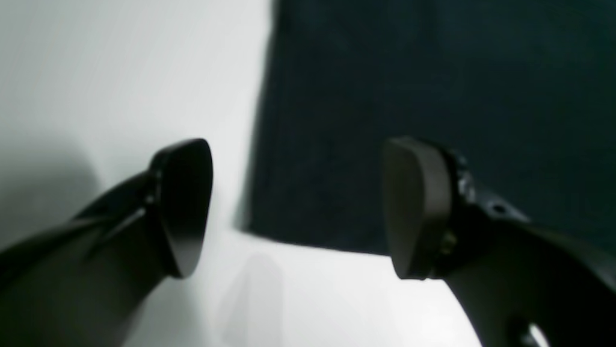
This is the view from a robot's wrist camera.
(1) dist the surface at <179, 92> to the surface at <35, 119>? (in mm)
Solution: My estimate is 84 mm.
(2) How big is the depth gap between the surface at <441, 111> and the surface at <230, 300>? (in mm)
Solution: Depth difference is 67 mm.
(3) Of the surface at <607, 147> and the surface at <190, 117>, which is a longer way from the camera?
Solution: The surface at <607, 147> is more distant.
(4) What depth would a depth sensor at the camera report for the surface at <73, 43>? (in mm)
Solution: About 209 mm.
(5) How far is the surface at <179, 92> from me, looking through this camera? (in mm)
Solution: Close to 218 mm.
(6) camera to the surface at <35, 119> distance pls
(in mm)
Solution: That's 190 mm.
(7) Estimate, in the real 3D scene, the distance from the surface at <607, 147> to the surface at <230, 300>. (in mm)
Solution: Around 313 mm, point to point.
